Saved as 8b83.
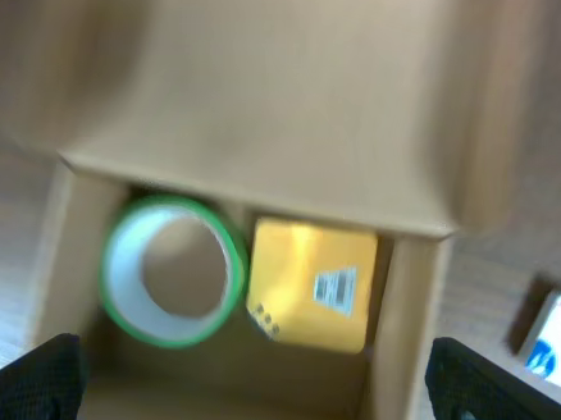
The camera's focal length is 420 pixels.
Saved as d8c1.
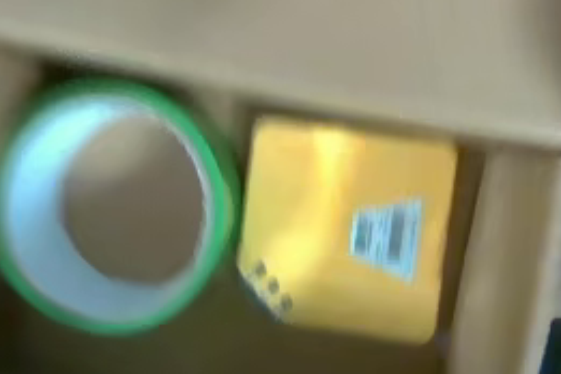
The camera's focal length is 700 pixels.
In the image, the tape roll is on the left.
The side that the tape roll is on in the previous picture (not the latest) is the left.
